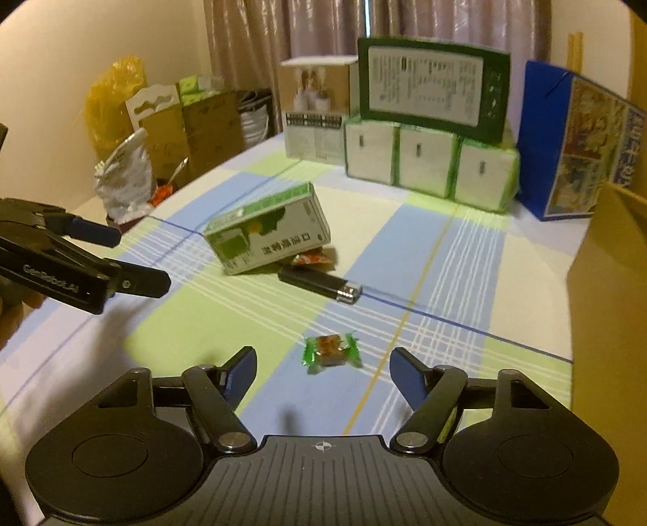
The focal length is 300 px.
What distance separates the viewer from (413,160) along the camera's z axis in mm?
386

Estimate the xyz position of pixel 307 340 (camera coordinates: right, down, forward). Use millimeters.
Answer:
(-12, 47, 230)

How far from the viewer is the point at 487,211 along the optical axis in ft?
1.229

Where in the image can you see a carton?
(609, 324)

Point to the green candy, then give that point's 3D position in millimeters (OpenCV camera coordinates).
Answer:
(332, 353), at (7, 54, 220)

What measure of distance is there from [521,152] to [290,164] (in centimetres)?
38.6

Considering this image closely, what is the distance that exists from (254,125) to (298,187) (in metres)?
1.311

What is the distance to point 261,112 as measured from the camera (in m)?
1.344

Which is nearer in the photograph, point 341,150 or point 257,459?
point 257,459

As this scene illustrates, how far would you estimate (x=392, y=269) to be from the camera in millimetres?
301

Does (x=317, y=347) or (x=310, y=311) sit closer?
(x=317, y=347)

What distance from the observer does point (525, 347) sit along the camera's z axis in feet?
0.714

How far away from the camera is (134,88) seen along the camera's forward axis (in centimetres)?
101.5

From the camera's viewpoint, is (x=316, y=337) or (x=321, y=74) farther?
(x=321, y=74)

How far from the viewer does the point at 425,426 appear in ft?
0.203

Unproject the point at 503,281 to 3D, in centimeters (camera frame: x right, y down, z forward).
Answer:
(18.8, 0.2, 27.7)

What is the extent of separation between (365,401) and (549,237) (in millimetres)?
337

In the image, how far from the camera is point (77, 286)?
116 mm

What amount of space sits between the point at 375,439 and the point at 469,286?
0.257 meters
